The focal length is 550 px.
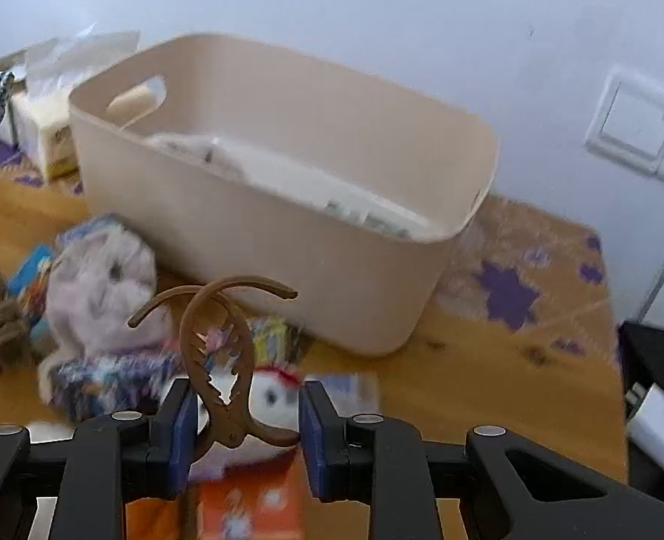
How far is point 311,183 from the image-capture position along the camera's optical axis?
1.643 ft

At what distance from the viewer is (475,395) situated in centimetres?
35.8

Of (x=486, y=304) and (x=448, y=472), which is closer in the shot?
(x=448, y=472)

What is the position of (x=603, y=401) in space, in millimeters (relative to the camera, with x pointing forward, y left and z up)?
(379, -210, -99)

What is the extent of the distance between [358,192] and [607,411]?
0.945 ft

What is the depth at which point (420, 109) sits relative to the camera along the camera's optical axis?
1.465ft

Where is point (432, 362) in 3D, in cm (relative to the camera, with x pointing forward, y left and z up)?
(37.4, -7.0, -6.3)

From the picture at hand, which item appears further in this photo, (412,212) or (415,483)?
(412,212)

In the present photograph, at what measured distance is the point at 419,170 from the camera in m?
0.475

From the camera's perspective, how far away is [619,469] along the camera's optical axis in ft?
1.104

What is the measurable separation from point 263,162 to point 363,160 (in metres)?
0.094

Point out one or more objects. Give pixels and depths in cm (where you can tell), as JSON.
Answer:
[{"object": "orange box", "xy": [250, 511]}, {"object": "beige basket", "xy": [276, 221], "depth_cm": 31.4}, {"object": "pink cloth", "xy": [102, 277]}, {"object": "wall socket", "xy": [662, 132]}]

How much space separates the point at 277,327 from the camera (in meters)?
0.356

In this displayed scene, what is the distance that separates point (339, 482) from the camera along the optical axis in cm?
9.5

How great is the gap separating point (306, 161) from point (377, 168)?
69 mm

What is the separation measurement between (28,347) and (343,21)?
44.8 centimetres

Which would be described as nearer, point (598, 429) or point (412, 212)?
point (598, 429)

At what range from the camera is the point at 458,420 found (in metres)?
0.341
